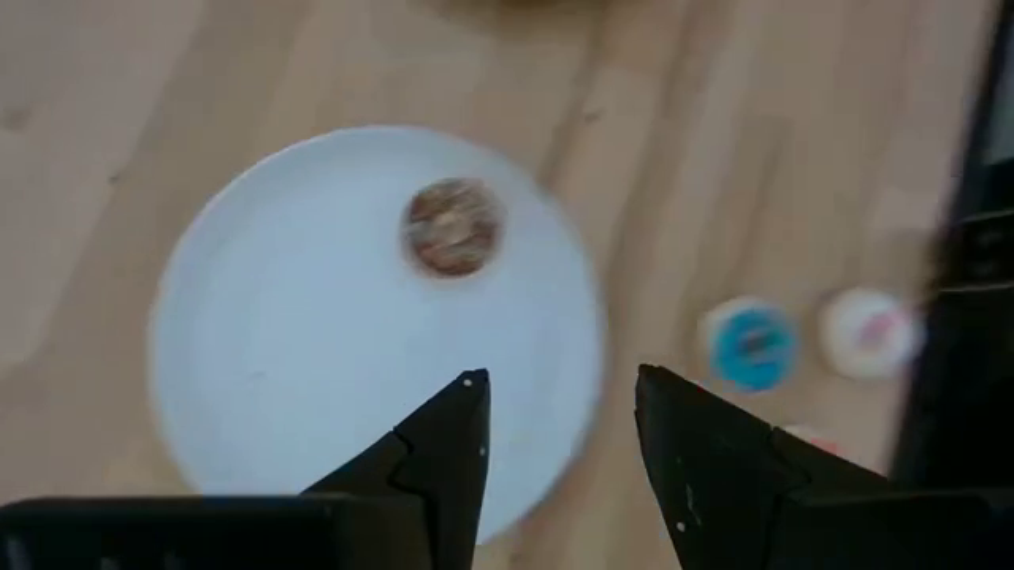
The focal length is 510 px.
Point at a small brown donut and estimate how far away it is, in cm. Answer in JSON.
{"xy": [452, 228], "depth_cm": 24.8}
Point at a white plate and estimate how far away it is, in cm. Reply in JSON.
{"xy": [308, 338], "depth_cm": 23.7}
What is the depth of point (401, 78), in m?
0.266
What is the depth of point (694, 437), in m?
0.078
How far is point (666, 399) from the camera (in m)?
0.088
